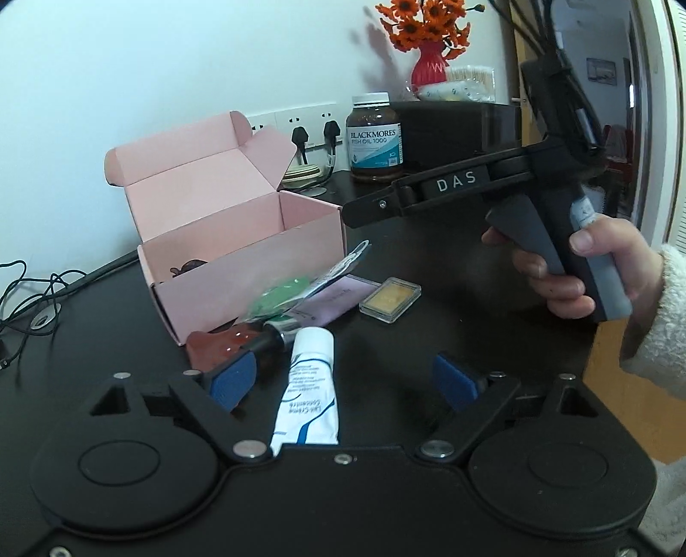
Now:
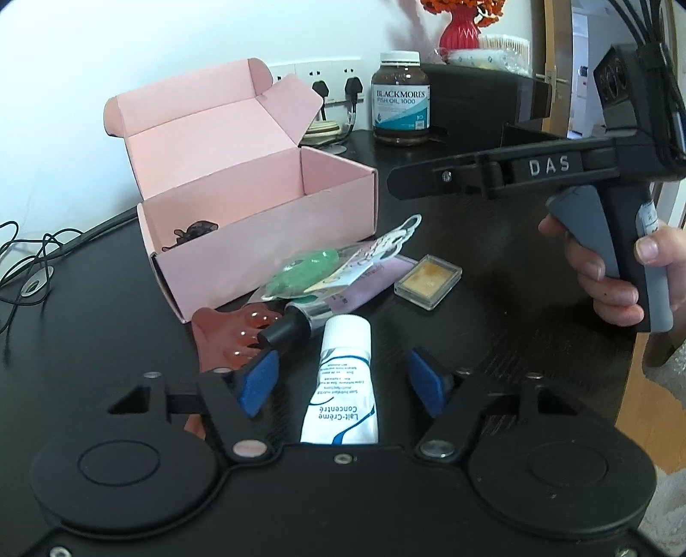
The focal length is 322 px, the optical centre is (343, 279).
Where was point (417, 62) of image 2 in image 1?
[386, 102]
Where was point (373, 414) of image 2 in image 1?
[333, 406]
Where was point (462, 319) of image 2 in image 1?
[419, 328]
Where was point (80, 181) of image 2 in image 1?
[83, 226]
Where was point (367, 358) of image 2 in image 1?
[328, 361]
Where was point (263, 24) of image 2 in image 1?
[244, 76]
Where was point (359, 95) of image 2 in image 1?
[337, 138]
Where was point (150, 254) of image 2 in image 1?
[150, 285]
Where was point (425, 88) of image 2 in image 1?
[396, 126]
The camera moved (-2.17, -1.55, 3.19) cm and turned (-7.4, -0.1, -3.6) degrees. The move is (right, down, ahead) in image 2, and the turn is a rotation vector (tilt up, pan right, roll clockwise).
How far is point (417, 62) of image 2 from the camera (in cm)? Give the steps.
In image 1: (386, 102)
Lens distortion: too large to triangulate
Depth by eye ≈ 42.0 cm
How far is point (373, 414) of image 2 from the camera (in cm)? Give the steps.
In image 1: (333, 406)
Lens distortion: too large to triangulate
Depth by eye ≈ 13.5 cm
